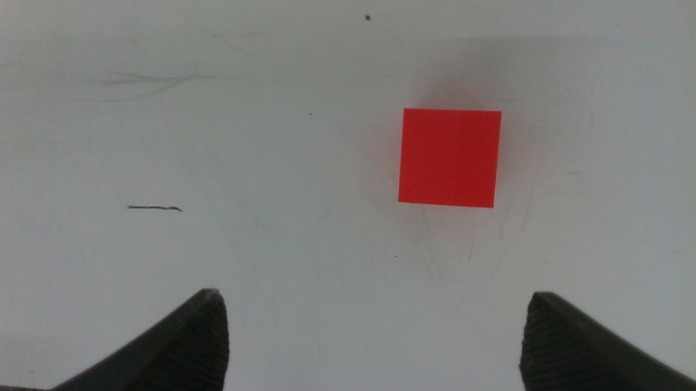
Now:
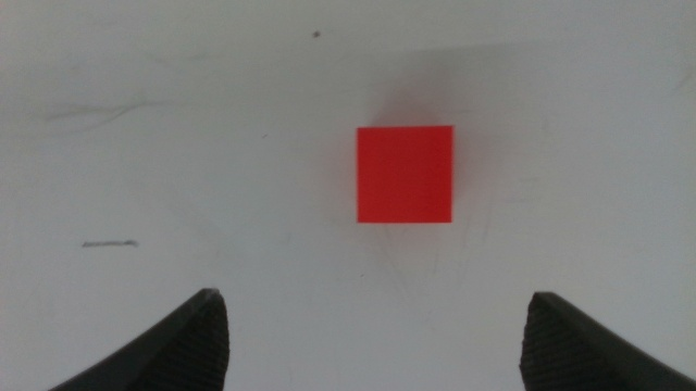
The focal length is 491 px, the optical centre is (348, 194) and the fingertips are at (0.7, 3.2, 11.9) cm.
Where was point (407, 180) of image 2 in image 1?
[452, 162]
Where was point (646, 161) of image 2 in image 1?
[691, 161]
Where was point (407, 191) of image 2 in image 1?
[450, 173]
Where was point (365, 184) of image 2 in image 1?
[410, 163]
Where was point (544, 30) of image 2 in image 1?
[596, 24]
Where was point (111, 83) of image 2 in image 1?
[166, 54]
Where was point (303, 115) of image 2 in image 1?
[350, 96]
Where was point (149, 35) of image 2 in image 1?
[206, 10]
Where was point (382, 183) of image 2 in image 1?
[426, 163]
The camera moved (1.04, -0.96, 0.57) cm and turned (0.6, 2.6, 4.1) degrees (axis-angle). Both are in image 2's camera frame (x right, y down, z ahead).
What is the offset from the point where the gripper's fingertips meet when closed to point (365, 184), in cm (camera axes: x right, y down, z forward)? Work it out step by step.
Match in image 1: (410, 163)
Lens distortion: small
Corrected for the turn = (410, 163) rotated by (-0.6, -2.6, -4.1) degrees = (385, 165)
Shift in x = 385 - 365 = 20 px
Pixels from centre = 385 - 348 = 37 px
Depth = (focal length * move right - pixels from centre * move ahead) / shift = (491 * 1.04 - 37 * 0.57) / 20 = (510.64 - 21.09) / 20 = 489.55 / 20 = 24.5 cm
Right of the camera = (x - centre x) * depth / focal length = (365 - 348) * 24.5 / 491 = 0.8 cm
Down from the camera = (y - centre y) * depth / focal length = (184 - 194) * 24.5 / 491 = -0.5 cm
From the fingertips = (right, down, depth) - fingertips = (0.8, -0.5, 24.5) - (0.7, 3.2, 11.9) = (0.1, -3.7, 12.6) cm
If I closed now, would that point be between the fingertips? no
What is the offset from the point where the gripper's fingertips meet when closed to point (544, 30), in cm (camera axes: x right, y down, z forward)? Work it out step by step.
Match in image 1: (596, 24)
Lens distortion: small
Corrected for the turn = (596, 24) rotated by (-0.6, -2.6, -4.1) degrees = (556, 17)
Shift in y = 17 - 30 = -13 px
Pixels from centre = 17 - 194 = -177 px
Depth = (focal length * move down - pixels from centre * move ahead) / shift = (491 * (-0.96) - (-177) * 0.57) / (-13) = (-471.36 - (-100.89)) / (-13) = -370.47 / (-13) = 28.5 cm
Right of the camera = (x - centre x) * depth / focal length = (544 - 348) * 28.5 / 491 = 11.4 cm
Down from the camera = (y - centre y) * depth / focal length = (30 - 194) * 28.5 / 491 = -9.5 cm
From the fingertips = (right, down, depth) - fingertips = (11.4, -9.5, 28.5) - (0.7, 3.2, 11.9) = (10.7, -12.7, 16.6) cm
If I closed now, would that point be between the fingertips? no
